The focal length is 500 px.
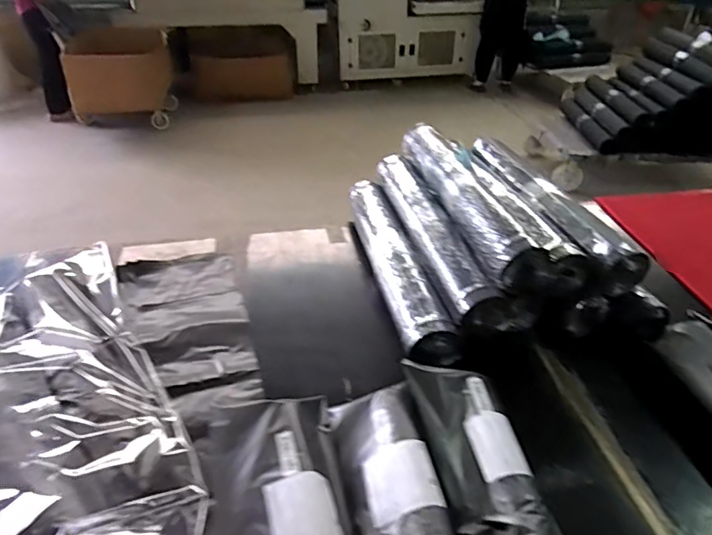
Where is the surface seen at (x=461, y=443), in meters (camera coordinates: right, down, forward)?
(0.148, 0.248, 0.710)

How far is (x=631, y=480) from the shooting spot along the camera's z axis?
72.4 centimetres

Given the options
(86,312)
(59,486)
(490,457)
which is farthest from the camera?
(86,312)

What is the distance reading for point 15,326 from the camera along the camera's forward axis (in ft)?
2.729

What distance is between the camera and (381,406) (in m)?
0.754

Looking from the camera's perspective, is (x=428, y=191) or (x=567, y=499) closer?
(x=567, y=499)

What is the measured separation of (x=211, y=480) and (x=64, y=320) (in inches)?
15.27

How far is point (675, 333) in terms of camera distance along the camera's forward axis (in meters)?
0.851

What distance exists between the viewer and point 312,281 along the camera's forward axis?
1.079 m

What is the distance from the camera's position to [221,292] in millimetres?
1037

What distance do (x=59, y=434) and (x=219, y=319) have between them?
13.73 inches

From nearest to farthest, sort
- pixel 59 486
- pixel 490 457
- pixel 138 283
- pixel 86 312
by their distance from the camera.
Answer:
1. pixel 59 486
2. pixel 490 457
3. pixel 86 312
4. pixel 138 283

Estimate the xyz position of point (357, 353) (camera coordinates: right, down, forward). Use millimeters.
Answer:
(2, 158, 928)

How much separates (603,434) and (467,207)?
456 mm

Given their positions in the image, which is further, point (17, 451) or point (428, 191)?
point (428, 191)

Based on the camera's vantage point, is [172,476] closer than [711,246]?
Yes

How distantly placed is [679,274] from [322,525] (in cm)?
95.9

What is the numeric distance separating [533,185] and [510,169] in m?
0.082

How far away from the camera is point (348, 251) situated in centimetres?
117.2

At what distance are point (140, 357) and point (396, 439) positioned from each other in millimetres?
436

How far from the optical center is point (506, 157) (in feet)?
3.883

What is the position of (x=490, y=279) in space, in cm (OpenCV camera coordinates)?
(23.7, 2.2, 88.5)

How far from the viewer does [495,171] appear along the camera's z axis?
1158mm
